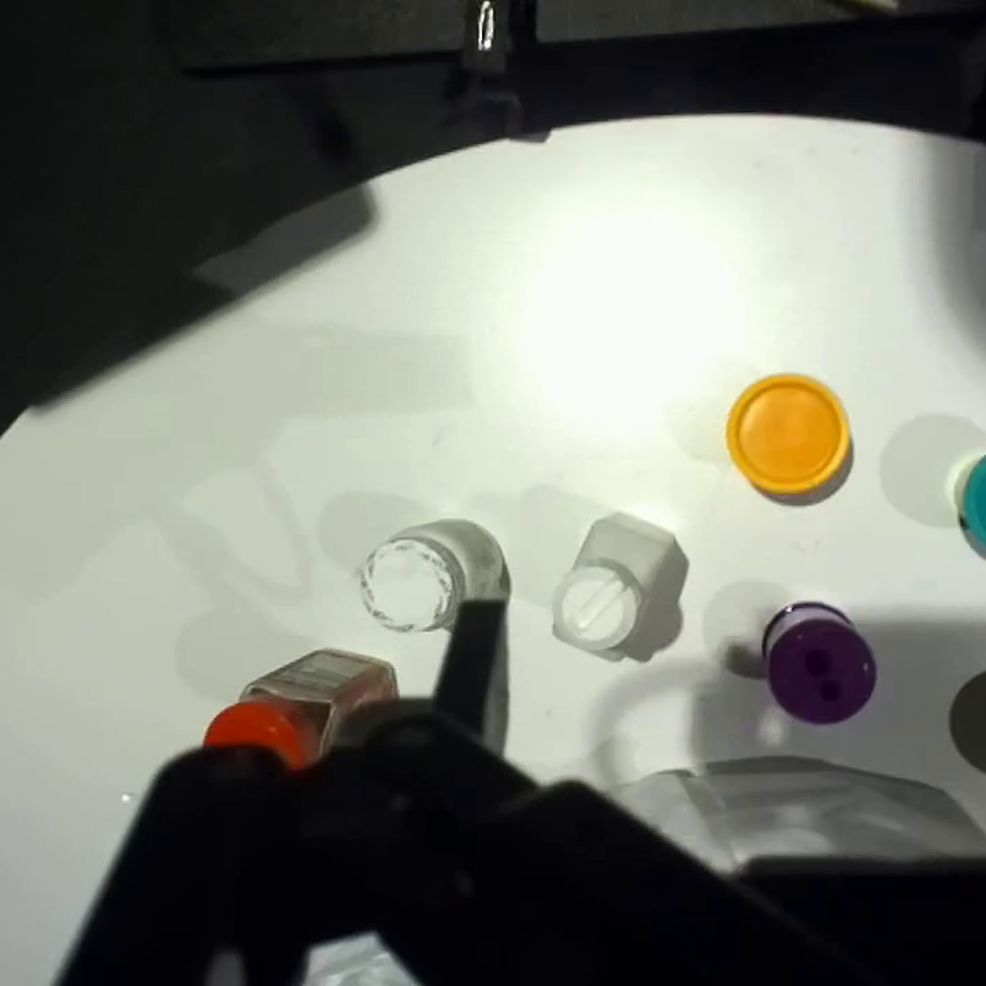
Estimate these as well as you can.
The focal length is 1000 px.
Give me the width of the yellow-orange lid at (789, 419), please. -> Approx. 2.0 inches.
